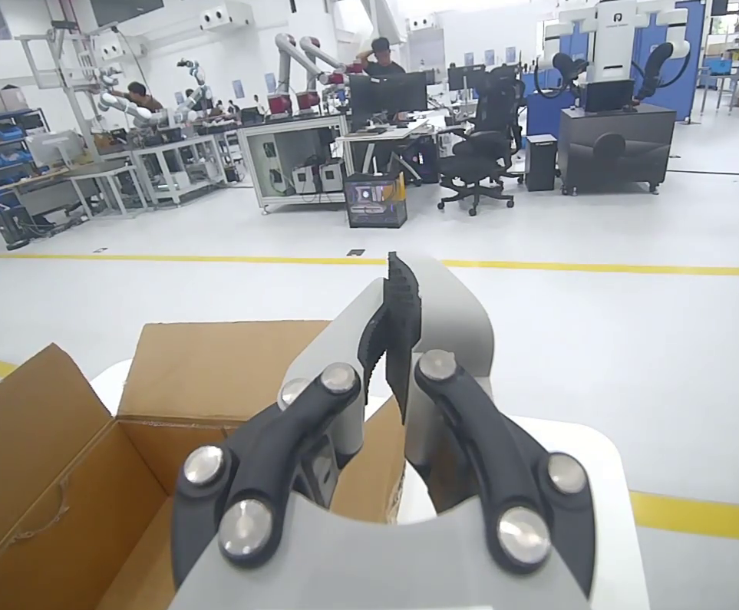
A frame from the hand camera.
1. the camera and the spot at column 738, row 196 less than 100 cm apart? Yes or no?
No.
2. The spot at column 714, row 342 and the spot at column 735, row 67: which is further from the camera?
The spot at column 735, row 67.
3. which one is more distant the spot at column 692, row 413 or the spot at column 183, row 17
The spot at column 183, row 17.
